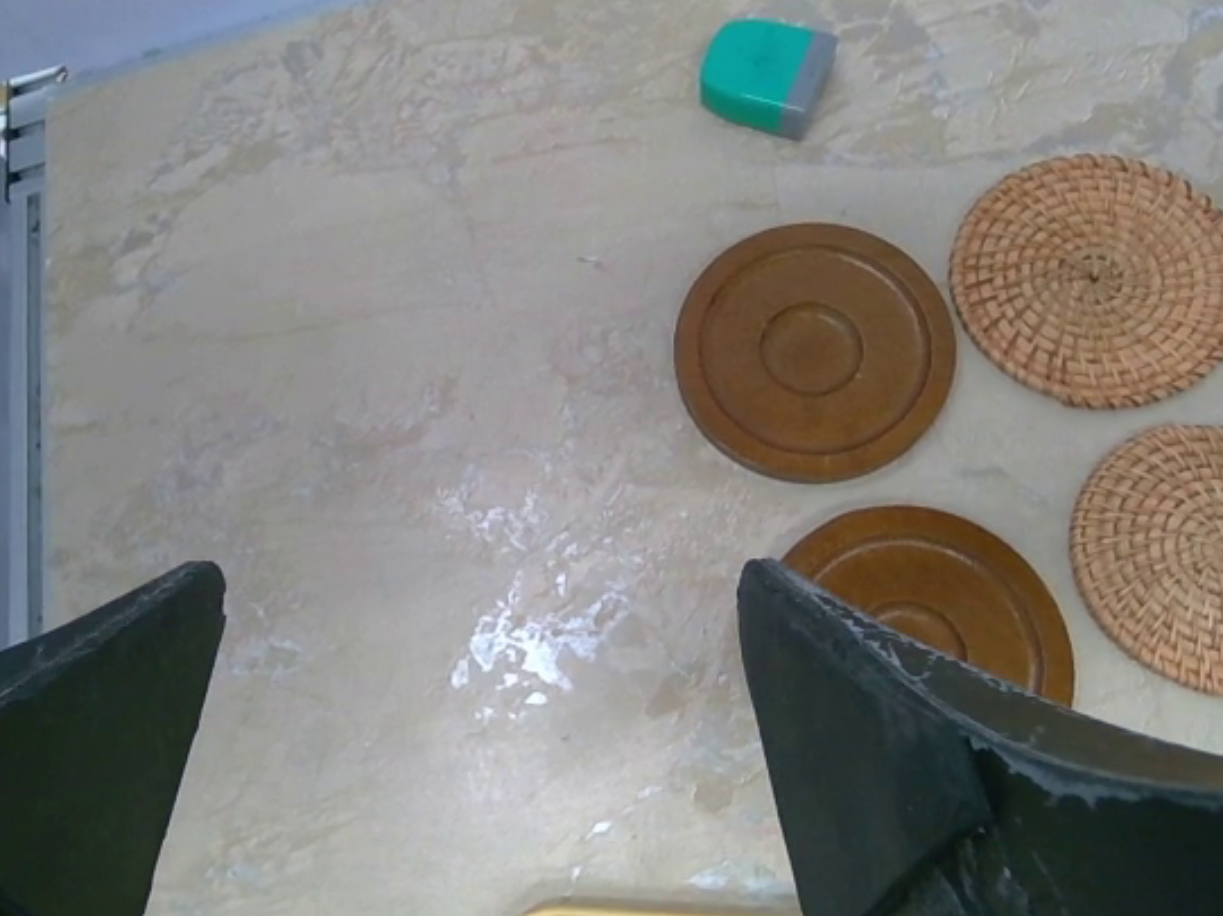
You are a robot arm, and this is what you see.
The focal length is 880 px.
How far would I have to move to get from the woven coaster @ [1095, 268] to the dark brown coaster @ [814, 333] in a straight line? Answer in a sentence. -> As the crow flies, the woven coaster @ [1095, 268] to the dark brown coaster @ [814, 333] is 11.1 centimetres.
